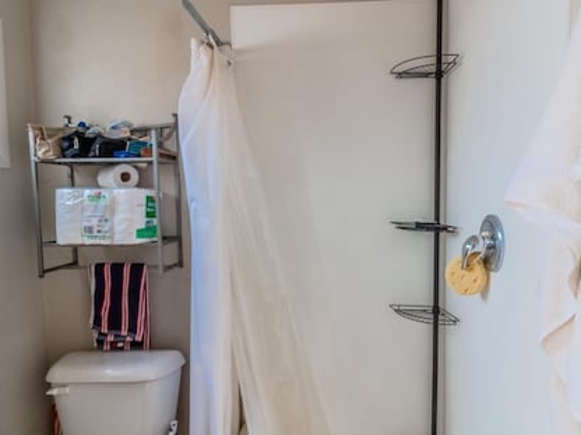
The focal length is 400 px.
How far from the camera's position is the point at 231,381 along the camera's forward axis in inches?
54.8

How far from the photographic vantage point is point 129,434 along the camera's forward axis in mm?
1499

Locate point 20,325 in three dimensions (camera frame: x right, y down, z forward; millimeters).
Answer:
(-1027, 416, 1582)

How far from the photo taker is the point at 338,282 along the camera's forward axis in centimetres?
155

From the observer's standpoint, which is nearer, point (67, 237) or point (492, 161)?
point (492, 161)

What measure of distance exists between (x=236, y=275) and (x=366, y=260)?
509 millimetres

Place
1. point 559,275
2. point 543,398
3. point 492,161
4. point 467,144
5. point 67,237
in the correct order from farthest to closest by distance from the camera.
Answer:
point 67,237 → point 467,144 → point 492,161 → point 543,398 → point 559,275

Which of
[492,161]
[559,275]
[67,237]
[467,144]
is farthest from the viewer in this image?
[67,237]

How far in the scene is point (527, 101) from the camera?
860mm

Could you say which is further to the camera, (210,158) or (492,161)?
(210,158)

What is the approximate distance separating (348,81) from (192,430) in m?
1.40

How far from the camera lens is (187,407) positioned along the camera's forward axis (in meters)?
1.69

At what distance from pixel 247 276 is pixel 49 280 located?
0.89 meters

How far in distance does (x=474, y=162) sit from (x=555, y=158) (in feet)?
2.18

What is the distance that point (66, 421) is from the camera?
5.03ft

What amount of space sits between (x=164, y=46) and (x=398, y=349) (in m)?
1.51

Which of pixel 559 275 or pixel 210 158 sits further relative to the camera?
pixel 210 158

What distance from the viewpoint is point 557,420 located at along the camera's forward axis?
2.09 ft

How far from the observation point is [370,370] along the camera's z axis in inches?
61.0

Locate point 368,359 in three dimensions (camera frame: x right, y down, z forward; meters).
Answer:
(0.31, 0.56, 1.55)

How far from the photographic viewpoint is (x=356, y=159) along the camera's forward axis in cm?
154

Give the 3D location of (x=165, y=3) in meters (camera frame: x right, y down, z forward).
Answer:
(-0.48, -0.84, 1.63)

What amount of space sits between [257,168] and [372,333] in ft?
2.57
